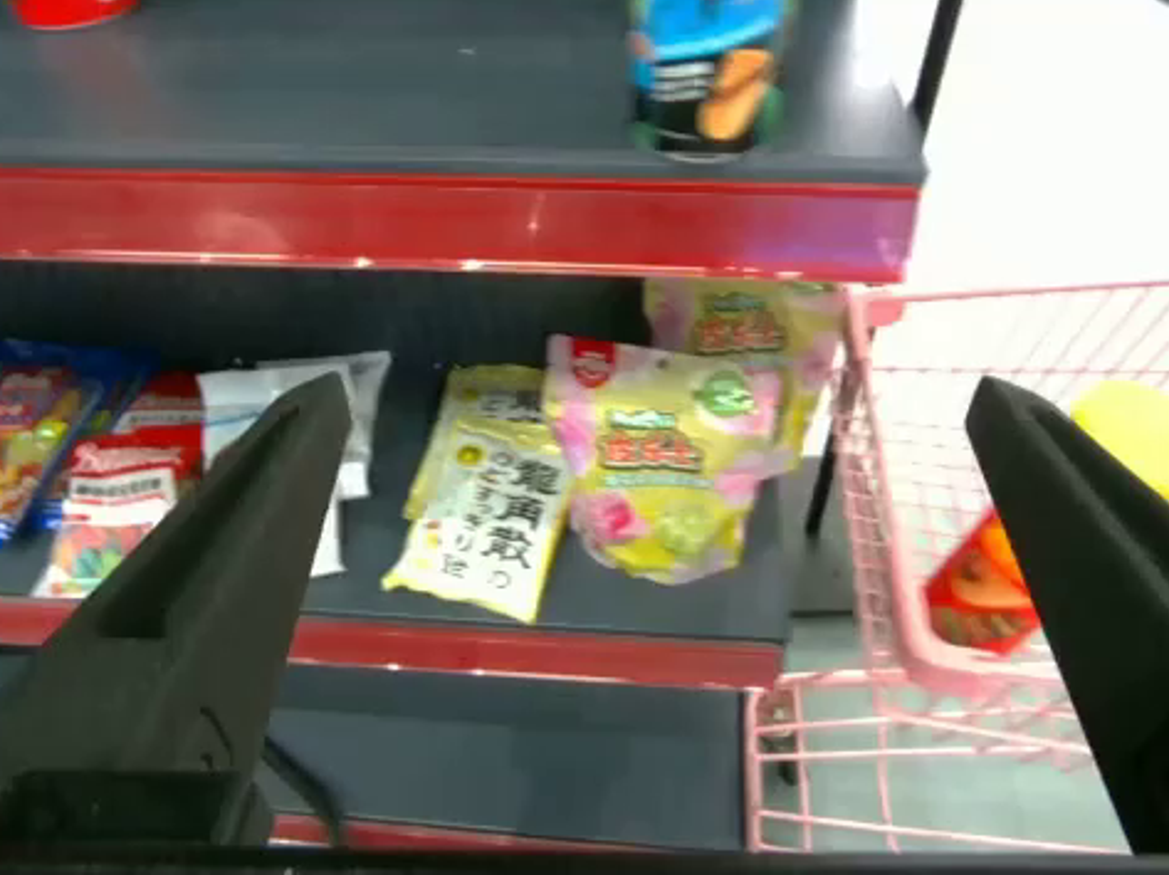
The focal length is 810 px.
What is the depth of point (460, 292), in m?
0.770
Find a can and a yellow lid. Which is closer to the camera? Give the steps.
Can: pixel (703, 25), depth: about 29.6 cm
Yellow lid: pixel (1147, 428), depth: about 38.5 cm
Comparison: 29.6 < 38.5
Closer to the camera: can
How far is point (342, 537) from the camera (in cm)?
71.5
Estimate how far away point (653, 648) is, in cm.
65.1
